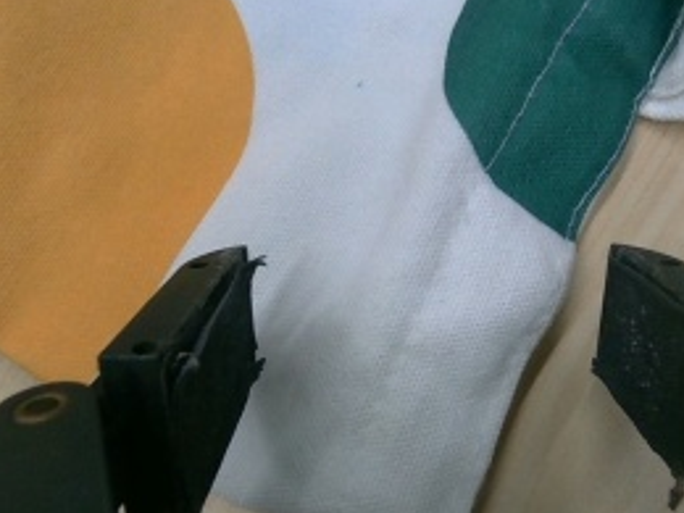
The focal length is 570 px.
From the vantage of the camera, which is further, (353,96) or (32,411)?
(353,96)

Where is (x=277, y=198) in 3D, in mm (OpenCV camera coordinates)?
(-14, -13, 124)

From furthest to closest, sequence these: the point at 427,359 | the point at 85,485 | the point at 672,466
the point at 427,359
the point at 672,466
the point at 85,485

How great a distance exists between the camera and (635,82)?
112 mm

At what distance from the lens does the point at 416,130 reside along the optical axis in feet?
0.39

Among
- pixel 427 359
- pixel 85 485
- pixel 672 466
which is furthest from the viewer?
pixel 427 359

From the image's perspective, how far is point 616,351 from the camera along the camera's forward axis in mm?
87

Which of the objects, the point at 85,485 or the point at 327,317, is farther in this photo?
the point at 327,317

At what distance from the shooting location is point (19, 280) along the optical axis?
0.426 feet

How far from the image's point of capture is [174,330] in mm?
71

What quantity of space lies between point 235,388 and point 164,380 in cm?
2.2

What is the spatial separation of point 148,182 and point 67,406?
7.5 centimetres

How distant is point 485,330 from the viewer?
0.347ft

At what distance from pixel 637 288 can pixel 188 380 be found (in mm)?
64

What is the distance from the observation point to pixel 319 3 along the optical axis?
131 millimetres

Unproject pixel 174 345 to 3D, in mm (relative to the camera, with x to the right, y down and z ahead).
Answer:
(-20, 11, 69)

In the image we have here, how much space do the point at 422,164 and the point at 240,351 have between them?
5.2cm

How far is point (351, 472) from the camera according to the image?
0.11m

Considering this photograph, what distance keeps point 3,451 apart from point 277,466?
0.203 feet

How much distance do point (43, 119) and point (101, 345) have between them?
5.3 cm

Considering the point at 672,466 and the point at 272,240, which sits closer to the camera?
the point at 672,466

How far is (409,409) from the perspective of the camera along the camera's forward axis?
106mm

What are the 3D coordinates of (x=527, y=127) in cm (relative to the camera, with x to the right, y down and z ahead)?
(3.7, -2.6, 11.0)
